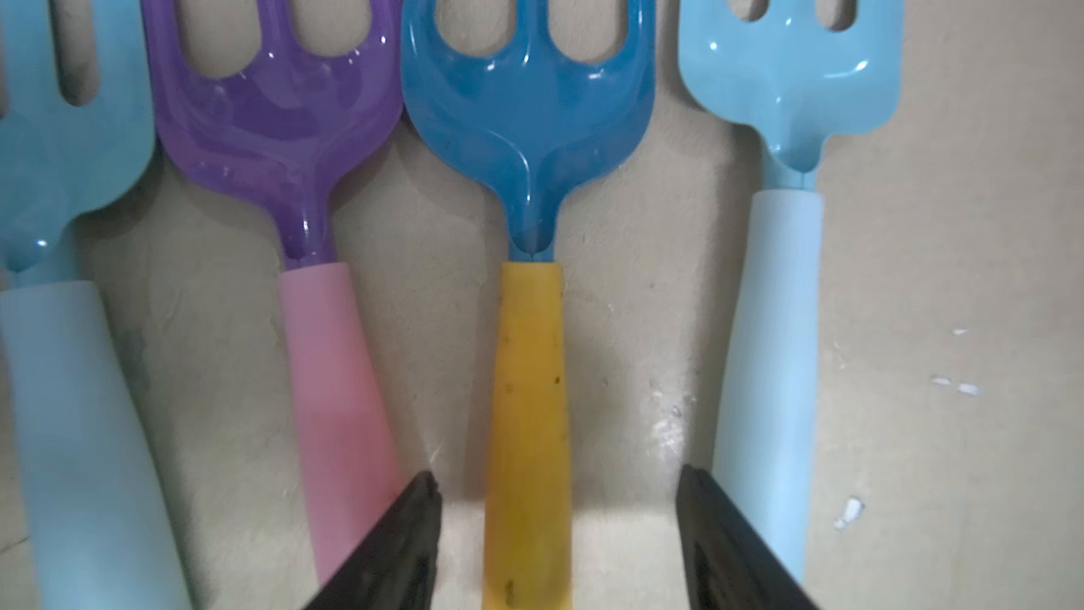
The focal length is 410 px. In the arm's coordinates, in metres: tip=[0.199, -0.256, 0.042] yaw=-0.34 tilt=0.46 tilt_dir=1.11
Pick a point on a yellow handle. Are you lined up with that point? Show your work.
Yellow handle: at (527, 607)
Going straight down, the gripper lands at: (562, 475)
Offset right in the image: about -0.008 m
Offset up in the image: about -0.027 m
Image right, in the arm's axes = (cos(yaw), sin(yaw)) = (cos(-0.34), sin(-0.34)) = (0.943, -0.333)
Image up, in the arm's axes = (-sin(yaw), cos(yaw)) = (0.333, 0.943)
Move = offset right * image right + offset up * image up = -0.008 * (0.943, -0.333) + (-0.027) * (0.333, 0.943) = (-0.017, -0.023) m
New position = tip + move = (0.199, -0.256) + (-0.017, -0.023) = (0.182, -0.279) m
Length of the move = sqrt((-0.017)^2 + (-0.023)^2) = 0.029 m
Lined up (within 0.02 m)? 0.029 >= 0.02, so no
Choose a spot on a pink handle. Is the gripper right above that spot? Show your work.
Pink handle: at (353, 483)
Going straight down, the gripper lands at: (562, 475)
Offset right in the image: about -0.052 m
Offset up in the image: about -0.001 m
Image right, in the arm's axes = (cos(yaw), sin(yaw)) = (cos(-0.34), sin(-0.34)) = (0.943, -0.333)
Image up, in the arm's axes = (-sin(yaw), cos(yaw)) = (0.333, 0.943)
Move = offset right * image right + offset up * image up = -0.052 * (0.943, -0.333) + (-0.001) * (0.333, 0.943) = (-0.049, 0.016) m
New position = tip + move = (0.199, -0.256) + (-0.049, 0.016) = (0.150, -0.240) m
Length of the move = sqrt((-0.049)^2 + 0.016^2) = 0.052 m
Lined up (within 0.02 m)? 0.052 >= 0.02, so no
